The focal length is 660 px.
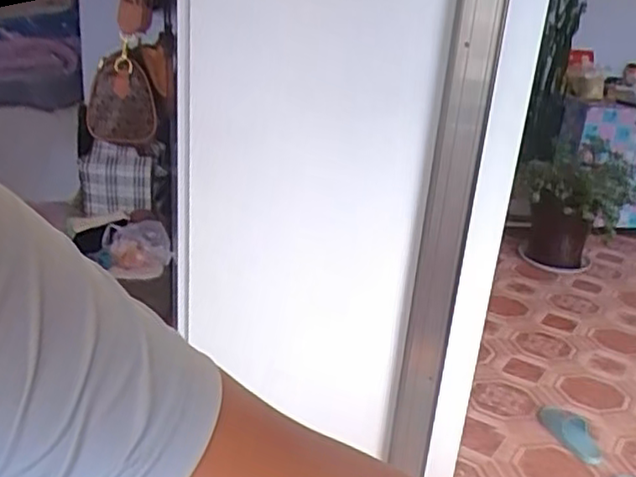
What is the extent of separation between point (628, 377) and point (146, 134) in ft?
6.14

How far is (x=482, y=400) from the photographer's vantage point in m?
2.19

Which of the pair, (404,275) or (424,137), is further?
(404,275)

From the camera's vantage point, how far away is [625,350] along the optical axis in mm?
2450

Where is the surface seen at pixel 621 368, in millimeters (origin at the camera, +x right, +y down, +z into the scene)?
(1074, 459, 2346)

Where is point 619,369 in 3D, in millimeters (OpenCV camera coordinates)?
(1063, 463, 2335)

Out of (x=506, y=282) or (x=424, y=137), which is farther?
(x=506, y=282)

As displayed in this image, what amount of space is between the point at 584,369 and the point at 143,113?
1844 mm

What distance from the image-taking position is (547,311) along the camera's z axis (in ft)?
8.80

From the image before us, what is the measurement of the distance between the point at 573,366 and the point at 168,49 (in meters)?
1.87

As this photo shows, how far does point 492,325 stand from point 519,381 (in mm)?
358

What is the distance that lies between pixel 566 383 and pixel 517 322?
1.238ft

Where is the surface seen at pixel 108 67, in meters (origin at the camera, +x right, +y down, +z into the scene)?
(-0.378, -0.308, 1.197)

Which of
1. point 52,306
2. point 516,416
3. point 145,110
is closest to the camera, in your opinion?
point 52,306

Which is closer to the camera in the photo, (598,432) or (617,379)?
(598,432)

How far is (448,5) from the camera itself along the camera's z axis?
0.94 m

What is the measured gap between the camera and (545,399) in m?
2.21

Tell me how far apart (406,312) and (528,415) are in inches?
21.50

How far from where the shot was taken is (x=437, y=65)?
1176 millimetres

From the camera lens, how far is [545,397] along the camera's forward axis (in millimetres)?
2213

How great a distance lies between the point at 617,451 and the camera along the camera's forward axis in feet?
6.49

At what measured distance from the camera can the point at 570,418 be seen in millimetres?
2028

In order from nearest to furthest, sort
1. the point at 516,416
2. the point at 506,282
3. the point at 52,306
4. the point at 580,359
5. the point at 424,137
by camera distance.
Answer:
the point at 52,306 < the point at 424,137 < the point at 516,416 < the point at 580,359 < the point at 506,282
